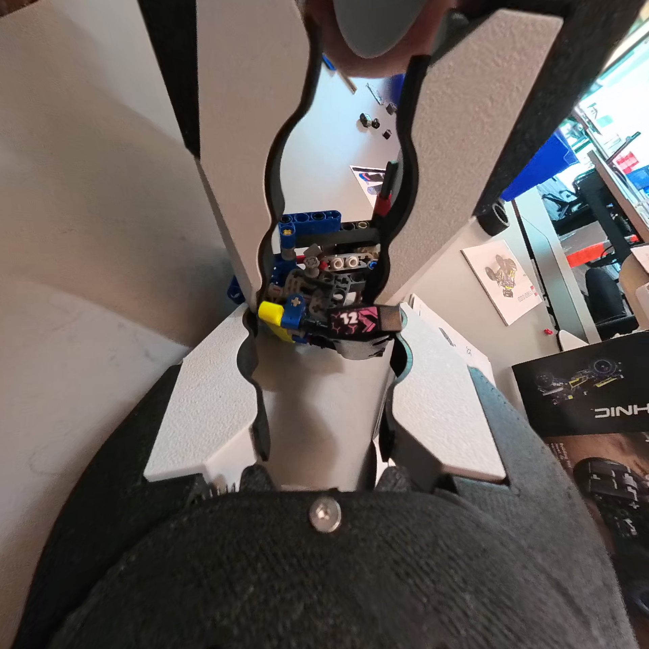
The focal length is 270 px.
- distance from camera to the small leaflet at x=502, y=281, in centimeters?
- about 35.0 cm
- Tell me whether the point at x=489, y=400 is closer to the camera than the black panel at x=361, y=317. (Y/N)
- Y
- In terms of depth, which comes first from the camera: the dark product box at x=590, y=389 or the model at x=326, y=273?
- the model
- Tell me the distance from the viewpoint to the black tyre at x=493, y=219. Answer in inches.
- about 14.9 in
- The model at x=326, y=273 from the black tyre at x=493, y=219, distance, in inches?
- about 14.2 in
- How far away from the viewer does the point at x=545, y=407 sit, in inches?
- about 9.7 in
